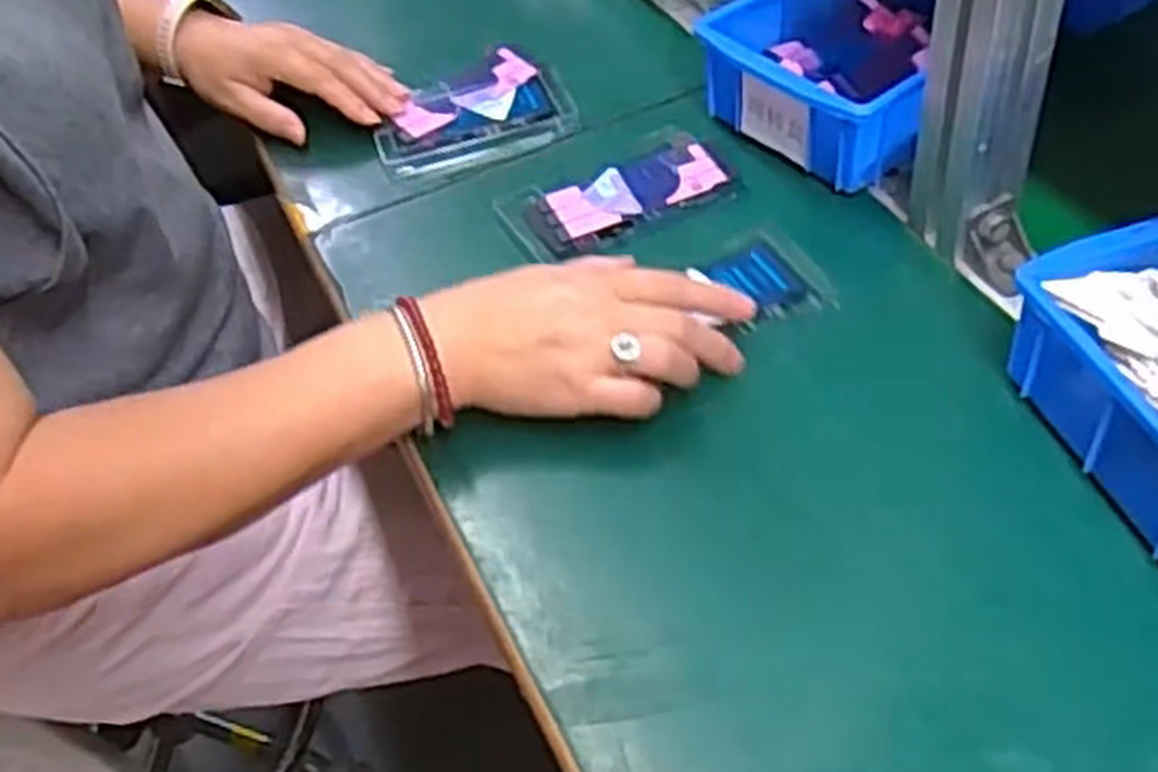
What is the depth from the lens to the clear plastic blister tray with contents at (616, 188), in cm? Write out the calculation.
Edge pixels: (519, 241), (722, 160)
Actual size across the line of sight ≈ 12.8 cm
Apparent size = √((722 − 519)² + (241 − 160)²) = 219 px
Focal length ≈ 1140 px
Distance = focal length × actual size ÷ apparent size = 1140 × 12.8 ÷ 219 = 66.6 cm
